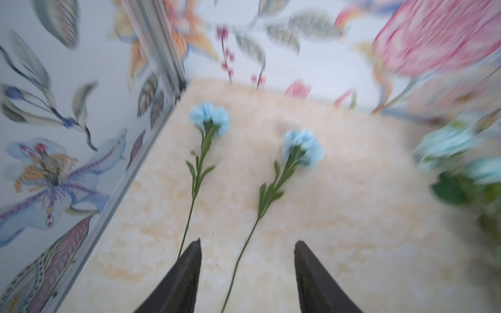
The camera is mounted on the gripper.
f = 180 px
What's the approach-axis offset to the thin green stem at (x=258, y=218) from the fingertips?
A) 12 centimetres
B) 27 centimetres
A)
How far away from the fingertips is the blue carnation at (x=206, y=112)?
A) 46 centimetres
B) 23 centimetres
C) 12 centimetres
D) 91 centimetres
B)
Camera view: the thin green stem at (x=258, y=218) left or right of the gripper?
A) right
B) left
A)
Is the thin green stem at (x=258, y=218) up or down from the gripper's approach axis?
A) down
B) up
A)
